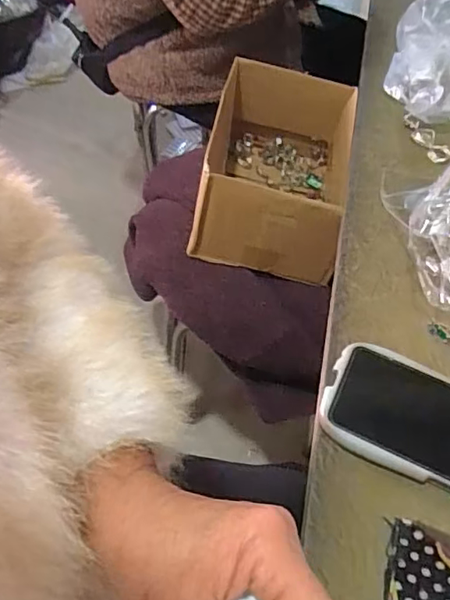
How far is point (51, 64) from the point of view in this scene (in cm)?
169.0

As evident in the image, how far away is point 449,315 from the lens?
1.472 ft

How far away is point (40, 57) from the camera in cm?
169.4

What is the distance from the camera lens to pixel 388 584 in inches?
13.45

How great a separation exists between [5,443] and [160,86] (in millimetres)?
813

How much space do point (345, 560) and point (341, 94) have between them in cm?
64.2

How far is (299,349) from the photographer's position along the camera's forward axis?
71.0 centimetres

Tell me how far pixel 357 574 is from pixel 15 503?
230mm

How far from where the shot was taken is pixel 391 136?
0.585 meters

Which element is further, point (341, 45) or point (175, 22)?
point (341, 45)

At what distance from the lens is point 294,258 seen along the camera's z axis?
66.1cm

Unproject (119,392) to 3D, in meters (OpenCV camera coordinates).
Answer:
(-0.054, 0.047, 0.282)

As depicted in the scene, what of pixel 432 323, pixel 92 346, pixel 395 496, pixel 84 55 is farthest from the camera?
pixel 84 55

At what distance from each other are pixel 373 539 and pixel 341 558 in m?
0.024

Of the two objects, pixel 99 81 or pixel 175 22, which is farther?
pixel 99 81

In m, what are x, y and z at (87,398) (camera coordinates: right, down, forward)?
(-0.068, 0.048, 0.271)

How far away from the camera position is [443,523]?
0.363 metres

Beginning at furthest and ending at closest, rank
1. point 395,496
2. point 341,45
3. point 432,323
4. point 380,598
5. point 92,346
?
point 341,45 → point 432,323 → point 395,496 → point 380,598 → point 92,346

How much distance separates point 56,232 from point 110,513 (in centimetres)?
17.9

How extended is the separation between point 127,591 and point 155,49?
85.3 centimetres

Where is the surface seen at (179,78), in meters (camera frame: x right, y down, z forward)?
(-0.078, -0.381, 0.890)

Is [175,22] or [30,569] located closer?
[30,569]

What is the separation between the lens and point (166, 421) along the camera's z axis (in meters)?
0.298
